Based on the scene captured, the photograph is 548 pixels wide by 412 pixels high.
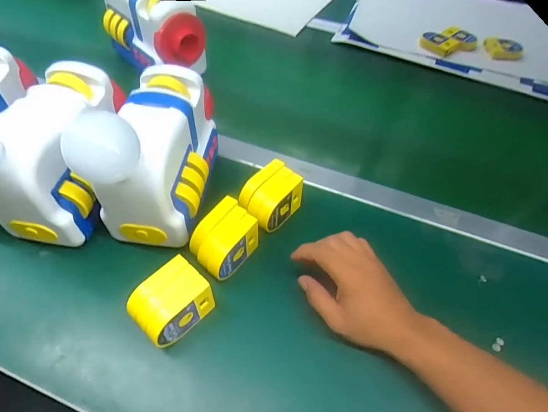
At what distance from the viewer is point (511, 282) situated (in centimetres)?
50.2

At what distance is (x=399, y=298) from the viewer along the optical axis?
36.4 cm

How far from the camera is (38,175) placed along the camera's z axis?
351 mm

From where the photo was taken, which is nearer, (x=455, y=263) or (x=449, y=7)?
(x=455, y=263)

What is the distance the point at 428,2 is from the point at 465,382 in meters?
1.106

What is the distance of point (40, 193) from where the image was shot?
36.0 cm

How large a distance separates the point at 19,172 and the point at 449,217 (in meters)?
0.501

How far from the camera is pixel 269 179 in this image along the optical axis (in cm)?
44.3

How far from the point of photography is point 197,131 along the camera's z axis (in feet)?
1.465

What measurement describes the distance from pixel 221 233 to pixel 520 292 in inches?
16.77

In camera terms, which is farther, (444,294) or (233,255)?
(444,294)

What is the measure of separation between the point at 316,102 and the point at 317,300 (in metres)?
1.564

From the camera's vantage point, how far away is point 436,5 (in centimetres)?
105.4

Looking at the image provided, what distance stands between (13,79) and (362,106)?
1445 millimetres

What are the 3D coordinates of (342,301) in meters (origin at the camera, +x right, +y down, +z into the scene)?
(0.068, 0.096, 0.358)

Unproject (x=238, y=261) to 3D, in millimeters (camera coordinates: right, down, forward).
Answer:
(-42, 65, 420)

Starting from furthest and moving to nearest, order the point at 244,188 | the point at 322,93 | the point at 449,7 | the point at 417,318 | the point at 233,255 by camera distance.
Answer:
the point at 322,93
the point at 449,7
the point at 244,188
the point at 233,255
the point at 417,318

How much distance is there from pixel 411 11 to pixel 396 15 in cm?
5.3

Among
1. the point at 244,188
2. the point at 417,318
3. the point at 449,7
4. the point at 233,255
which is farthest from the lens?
the point at 449,7

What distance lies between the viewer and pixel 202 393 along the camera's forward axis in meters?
0.533

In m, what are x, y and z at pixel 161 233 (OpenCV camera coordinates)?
(-0.129, 0.031, 0.411)

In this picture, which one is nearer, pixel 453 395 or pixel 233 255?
pixel 453 395

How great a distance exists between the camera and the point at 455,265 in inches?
18.23
